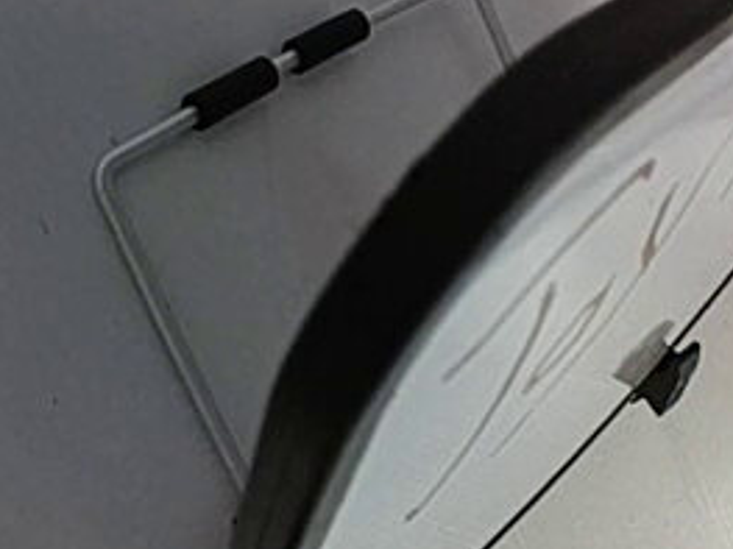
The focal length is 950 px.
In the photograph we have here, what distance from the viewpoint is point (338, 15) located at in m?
0.271

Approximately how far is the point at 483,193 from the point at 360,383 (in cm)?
1.2

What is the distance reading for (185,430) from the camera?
0.233 metres

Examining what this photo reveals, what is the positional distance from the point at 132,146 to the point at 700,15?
0.628ft

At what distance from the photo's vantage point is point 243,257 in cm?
24.8

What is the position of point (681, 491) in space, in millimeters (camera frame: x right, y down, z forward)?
(130, 89, 369)

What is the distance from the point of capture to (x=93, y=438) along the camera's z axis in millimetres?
217

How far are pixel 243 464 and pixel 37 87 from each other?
0.109 m

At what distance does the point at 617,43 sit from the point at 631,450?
31.9 cm

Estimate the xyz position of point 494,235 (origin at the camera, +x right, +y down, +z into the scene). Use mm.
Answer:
(6, -2, 45)

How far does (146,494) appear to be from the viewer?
22.5 centimetres

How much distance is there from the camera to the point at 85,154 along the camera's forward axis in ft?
0.728

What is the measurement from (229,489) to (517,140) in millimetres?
208

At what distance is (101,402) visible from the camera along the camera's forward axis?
0.721 ft

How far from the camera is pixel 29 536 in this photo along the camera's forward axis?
0.205 m

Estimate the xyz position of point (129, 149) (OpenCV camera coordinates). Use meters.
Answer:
(-0.059, -0.031, 0.229)

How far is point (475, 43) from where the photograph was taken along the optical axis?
0.312 metres
